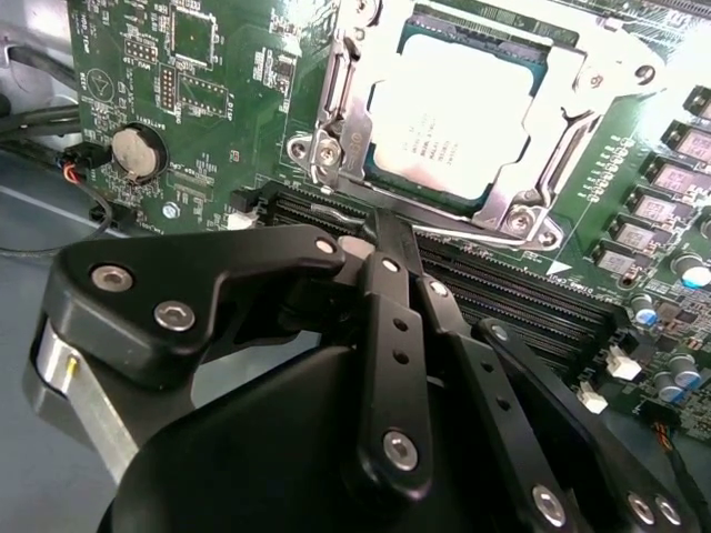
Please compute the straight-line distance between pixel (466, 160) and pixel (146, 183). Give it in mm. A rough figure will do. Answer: 132 millimetres
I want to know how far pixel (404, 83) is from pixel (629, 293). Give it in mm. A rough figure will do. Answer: 108 millimetres
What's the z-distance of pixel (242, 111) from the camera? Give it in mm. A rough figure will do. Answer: 160 millimetres
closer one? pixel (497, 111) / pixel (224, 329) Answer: pixel (224, 329)
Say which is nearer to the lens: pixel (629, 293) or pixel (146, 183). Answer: pixel (629, 293)
